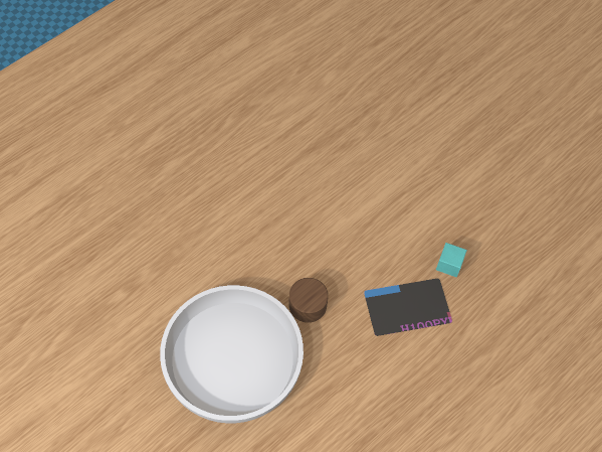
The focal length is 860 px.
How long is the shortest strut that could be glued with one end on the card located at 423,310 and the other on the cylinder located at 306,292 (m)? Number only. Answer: 0.043
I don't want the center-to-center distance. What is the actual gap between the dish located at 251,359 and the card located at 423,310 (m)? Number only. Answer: 0.081
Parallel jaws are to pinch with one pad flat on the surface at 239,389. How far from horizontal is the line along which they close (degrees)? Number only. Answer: 90
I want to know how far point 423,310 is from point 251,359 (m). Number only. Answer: 0.194
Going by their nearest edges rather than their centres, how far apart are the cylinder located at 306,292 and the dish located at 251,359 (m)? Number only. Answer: 0.007
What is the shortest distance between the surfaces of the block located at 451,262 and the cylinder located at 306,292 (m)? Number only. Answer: 0.128
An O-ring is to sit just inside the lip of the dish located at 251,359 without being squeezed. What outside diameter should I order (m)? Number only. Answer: 0.137
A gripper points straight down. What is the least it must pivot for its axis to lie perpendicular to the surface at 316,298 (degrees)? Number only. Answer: 0
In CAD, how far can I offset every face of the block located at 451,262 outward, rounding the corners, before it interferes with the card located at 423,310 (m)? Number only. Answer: 0.009
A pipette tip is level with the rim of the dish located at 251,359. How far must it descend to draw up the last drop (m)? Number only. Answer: 0.023
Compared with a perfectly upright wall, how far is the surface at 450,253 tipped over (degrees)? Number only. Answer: 90
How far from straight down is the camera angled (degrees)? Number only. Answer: 29
